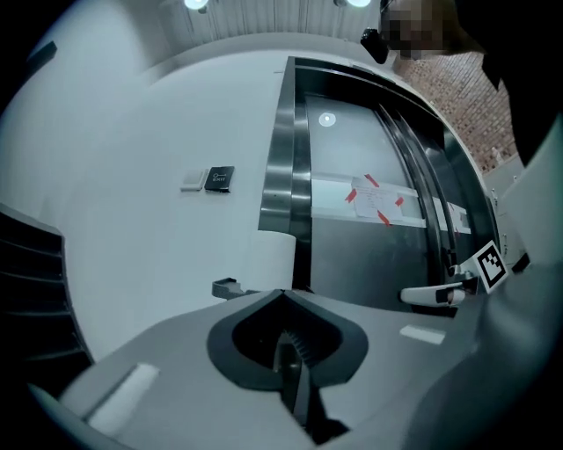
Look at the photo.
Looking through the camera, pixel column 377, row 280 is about 48.6 centimetres away.
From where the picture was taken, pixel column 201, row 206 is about 37.5 centimetres away.
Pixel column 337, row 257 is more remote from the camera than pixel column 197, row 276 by 20.0 centimetres.
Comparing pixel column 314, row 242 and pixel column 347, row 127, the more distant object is pixel column 347, row 127.
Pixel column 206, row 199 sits 38.2 centimetres from the camera.
